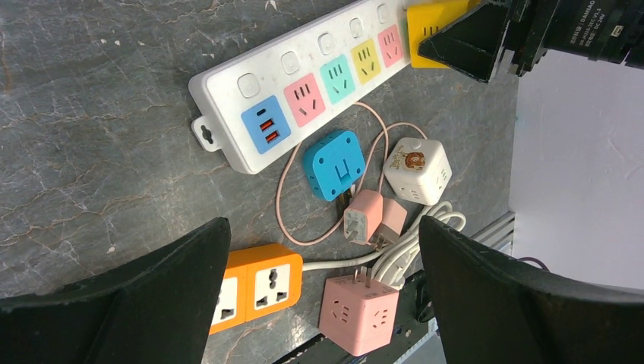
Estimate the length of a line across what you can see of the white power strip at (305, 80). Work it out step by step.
Real size ≈ 7.7 cm
Edge pixels: (284, 35), (325, 124)
Size in the image = sqrt((325 - 284)^2 + (124 - 35)^2) = 98 px
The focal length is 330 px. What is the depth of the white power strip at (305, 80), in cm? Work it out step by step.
Depth = focal length * real size / size in the image = 330 * 7.7 / 98 = 25.9 cm
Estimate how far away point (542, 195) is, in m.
0.71
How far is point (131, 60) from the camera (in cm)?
20.7
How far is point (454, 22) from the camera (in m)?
0.28
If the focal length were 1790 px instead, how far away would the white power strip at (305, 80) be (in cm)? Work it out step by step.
Depth = focal length * real size / size in the image = 1790 * 7.7 / 98 = 140.6 cm
